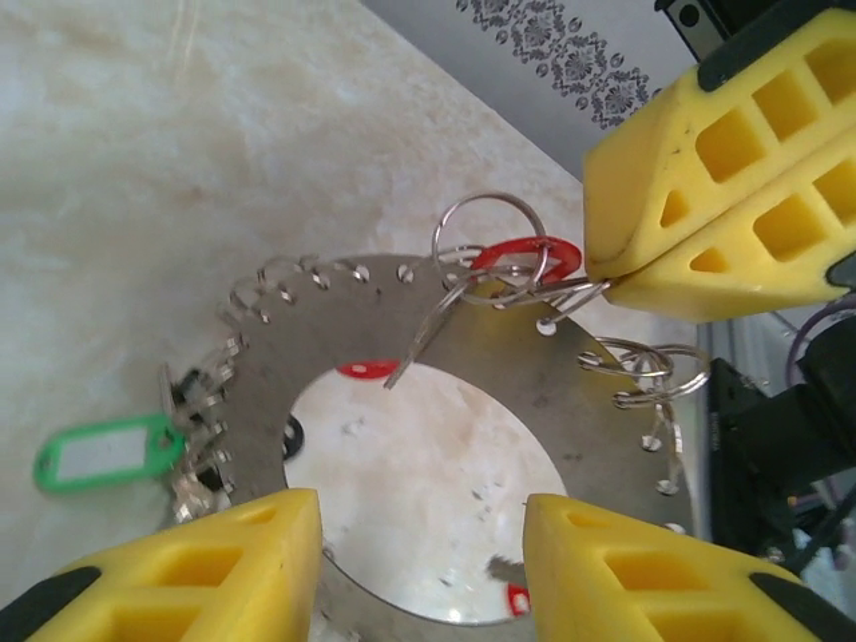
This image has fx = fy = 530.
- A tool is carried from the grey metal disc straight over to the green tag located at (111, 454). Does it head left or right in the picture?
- Left.
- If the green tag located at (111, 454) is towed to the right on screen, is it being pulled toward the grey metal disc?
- Yes.
